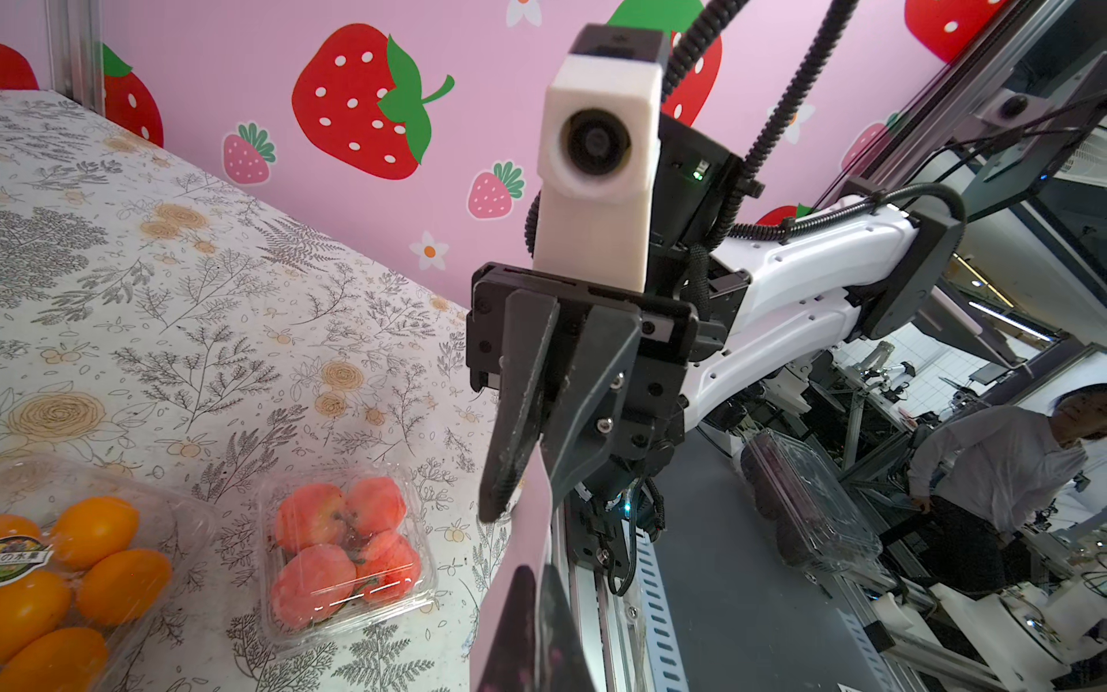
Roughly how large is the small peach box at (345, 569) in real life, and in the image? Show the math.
True size ≈ 11.1 cm
Opposite edges: (331, 466), (353, 628)
Size in the image = √((353 − 331)² + (628 − 466)²) = 163 px
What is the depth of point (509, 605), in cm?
6.7
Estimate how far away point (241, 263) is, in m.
0.432
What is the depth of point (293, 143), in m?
0.547
